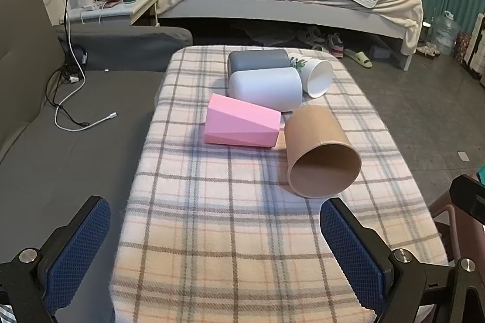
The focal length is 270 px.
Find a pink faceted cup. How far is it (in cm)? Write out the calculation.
Position in the image: (240, 121)
Edges: (205, 118), (280, 128)
Size in the image = sqrt((280 - 205)^2 + (128 - 118)^2) = 76 px
Physical size: about 9.6 cm
Distance from the camera = focal length * physical size / size in the image = 270 * 9.6 / 76 = 34.1 cm
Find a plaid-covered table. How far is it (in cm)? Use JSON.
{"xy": [246, 253], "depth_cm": 25.2}
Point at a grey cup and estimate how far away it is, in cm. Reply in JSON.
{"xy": [257, 62], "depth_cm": 43.8}
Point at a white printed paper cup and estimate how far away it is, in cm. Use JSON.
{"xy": [314, 75], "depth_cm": 44.4}
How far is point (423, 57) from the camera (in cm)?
188.6
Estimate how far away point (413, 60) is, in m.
1.817
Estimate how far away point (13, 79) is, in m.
0.648
